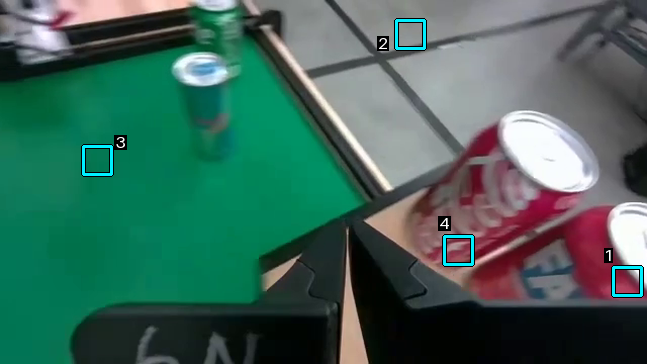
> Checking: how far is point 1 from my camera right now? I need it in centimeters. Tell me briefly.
15.0 centimetres from the camera.
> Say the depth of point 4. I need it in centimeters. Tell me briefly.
The camera is 23.3 centimetres from point 4.
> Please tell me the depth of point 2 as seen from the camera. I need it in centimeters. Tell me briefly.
I'd say 214.1 centimetres.
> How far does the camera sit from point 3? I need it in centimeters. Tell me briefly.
Approximately 41.3 centimetres.
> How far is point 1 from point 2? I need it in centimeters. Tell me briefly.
approx 226.7 centimetres
